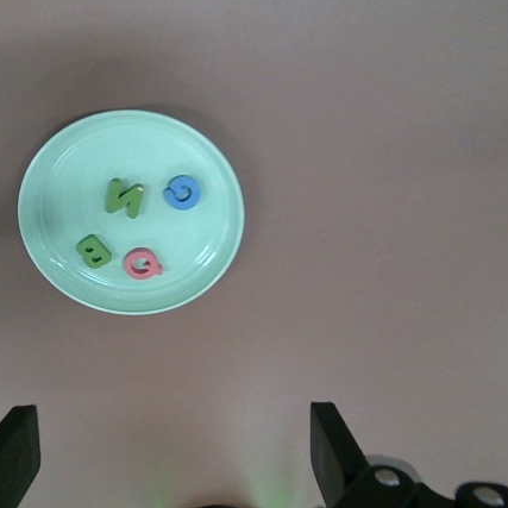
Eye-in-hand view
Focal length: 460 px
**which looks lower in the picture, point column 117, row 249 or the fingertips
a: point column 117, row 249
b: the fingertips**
b

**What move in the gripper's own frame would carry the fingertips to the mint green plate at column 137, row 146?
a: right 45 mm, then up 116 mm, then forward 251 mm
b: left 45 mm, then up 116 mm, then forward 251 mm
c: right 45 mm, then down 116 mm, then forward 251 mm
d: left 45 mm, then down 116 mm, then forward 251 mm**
b

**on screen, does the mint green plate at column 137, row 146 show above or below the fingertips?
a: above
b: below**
a

